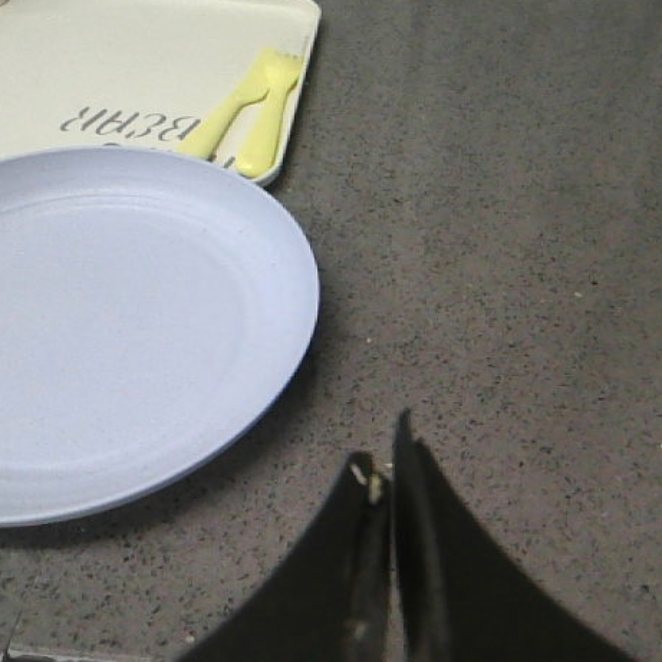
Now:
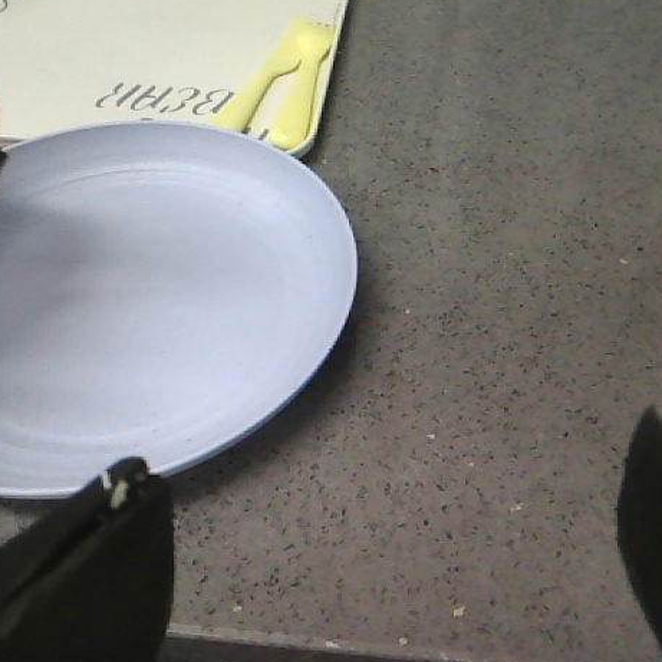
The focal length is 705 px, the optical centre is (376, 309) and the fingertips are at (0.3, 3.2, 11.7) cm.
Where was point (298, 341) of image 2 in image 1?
[258, 369]
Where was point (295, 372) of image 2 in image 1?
[254, 401]
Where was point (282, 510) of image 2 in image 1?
[238, 539]
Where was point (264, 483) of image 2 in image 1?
[221, 511]
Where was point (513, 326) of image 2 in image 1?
[471, 357]
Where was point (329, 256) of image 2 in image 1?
[292, 284]
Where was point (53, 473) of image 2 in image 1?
[5, 500]
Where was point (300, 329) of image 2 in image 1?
[261, 357]
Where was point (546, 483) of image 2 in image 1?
[500, 512]
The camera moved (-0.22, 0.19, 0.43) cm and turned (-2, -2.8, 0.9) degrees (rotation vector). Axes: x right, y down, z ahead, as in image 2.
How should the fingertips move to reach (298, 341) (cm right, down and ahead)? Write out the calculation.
Same point in image 1: (258, 369)
Lens distortion: small
With the camera's turn undone = (258, 369) rotated by (2, 2.8, -0.9) degrees = (294, 346)
Shift in y = 346 - 341 = 5 px, too small to triangulate
Estimated depth: about 32.5 cm
Right of the camera = (x - centre x) * depth / focal length = (298 - 376) * 32.5 / 705 = -3.6 cm
Down from the camera = (y - centre y) * depth / focal length = (341 - 309) * 32.5 / 705 = 1.5 cm
From the fingertips = (right, down, depth) - fingertips = (-3.6, 1.5, 32.5) - (0.3, 3.2, 11.7) = (-3.9, -1.7, 20.8) cm
Between the fingers? no
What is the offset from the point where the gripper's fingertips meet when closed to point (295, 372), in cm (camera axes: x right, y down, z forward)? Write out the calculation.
Same point in image 1: (254, 401)
Lens distortion: small
With the camera's turn undone = (254, 401) rotated by (2, 2.8, -0.9) degrees = (291, 377)
Shift in y = 377 - 372 = 5 px, too small to triangulate
Estimated depth: about 30.3 cm
Right of the camera = (x - centre x) * depth / focal length = (295 - 376) * 30.3 / 705 = -3.5 cm
Down from the camera = (y - centre y) * depth / focal length = (372 - 309) * 30.3 / 705 = 2.7 cm
From the fingertips = (right, down, depth) - fingertips = (-3.5, 2.7, 30.3) - (0.3, 3.2, 11.7) = (-3.8, -0.5, 18.6) cm
Between the fingers? no
